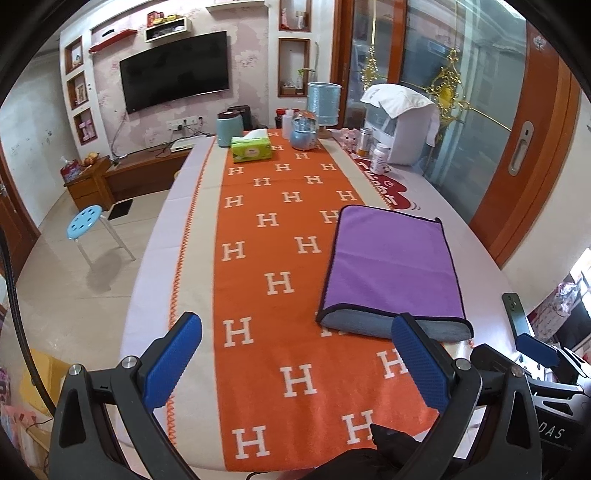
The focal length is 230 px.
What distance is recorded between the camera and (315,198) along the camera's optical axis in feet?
1.916

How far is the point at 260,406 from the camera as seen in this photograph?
25.6 centimetres

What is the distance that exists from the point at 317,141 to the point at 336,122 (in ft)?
0.410

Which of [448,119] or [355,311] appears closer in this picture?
[355,311]

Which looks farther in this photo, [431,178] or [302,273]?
[431,178]

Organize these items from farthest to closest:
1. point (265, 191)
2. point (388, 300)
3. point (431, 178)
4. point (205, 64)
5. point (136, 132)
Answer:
point (136, 132) > point (205, 64) > point (431, 178) > point (265, 191) > point (388, 300)

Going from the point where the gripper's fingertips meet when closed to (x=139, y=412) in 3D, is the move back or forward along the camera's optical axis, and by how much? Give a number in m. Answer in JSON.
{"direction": "back", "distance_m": 0.088}

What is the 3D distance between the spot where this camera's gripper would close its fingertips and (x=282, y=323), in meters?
0.233

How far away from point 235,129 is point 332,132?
1.548ft

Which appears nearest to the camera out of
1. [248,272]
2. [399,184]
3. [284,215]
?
[248,272]

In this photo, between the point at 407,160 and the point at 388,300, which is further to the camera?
the point at 407,160

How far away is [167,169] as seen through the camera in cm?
182.7

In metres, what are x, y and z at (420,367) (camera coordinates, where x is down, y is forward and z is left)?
(0.050, 0.077, -0.054)

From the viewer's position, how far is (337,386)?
0.916 ft

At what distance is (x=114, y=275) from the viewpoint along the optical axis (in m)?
1.277

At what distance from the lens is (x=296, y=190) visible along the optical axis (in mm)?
609

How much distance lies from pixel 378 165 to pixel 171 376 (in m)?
0.769

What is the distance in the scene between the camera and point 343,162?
2.462ft

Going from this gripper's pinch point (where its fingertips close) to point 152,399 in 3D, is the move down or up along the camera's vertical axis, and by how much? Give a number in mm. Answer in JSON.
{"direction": "down", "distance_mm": 20}

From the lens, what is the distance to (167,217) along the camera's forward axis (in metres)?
0.524

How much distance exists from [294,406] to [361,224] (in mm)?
403

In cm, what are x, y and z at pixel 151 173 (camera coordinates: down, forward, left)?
(-74.6, 180.9, 139.5)

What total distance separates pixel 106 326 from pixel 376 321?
1.541m

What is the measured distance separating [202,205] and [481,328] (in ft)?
2.368

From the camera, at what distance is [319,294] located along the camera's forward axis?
38.8 cm

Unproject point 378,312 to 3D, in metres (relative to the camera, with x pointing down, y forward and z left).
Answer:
(0.099, 0.337, -0.135)

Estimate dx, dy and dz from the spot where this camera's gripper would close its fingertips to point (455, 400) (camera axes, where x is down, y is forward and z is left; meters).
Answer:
(0.014, -0.083, -0.053)
